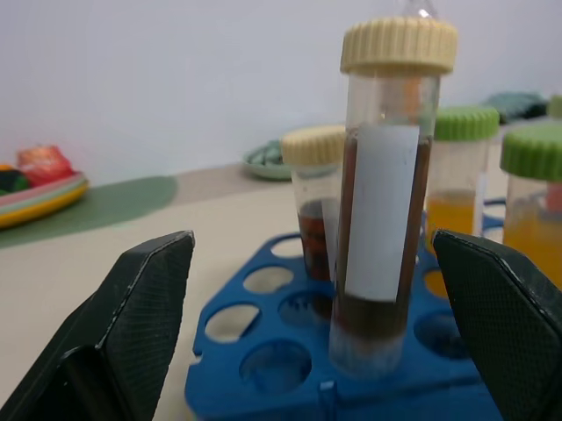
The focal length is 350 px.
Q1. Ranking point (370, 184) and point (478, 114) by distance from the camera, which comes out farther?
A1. Point (478, 114)

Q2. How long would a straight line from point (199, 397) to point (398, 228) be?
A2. 9.1 cm

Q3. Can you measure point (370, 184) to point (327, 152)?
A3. 5.6 cm

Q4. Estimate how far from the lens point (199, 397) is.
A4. 12.3 cm

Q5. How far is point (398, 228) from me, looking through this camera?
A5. 10.2 cm

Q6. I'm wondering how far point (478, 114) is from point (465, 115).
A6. 0.5 cm

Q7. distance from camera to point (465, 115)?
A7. 16.0 cm

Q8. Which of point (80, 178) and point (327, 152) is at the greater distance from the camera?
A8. Point (80, 178)

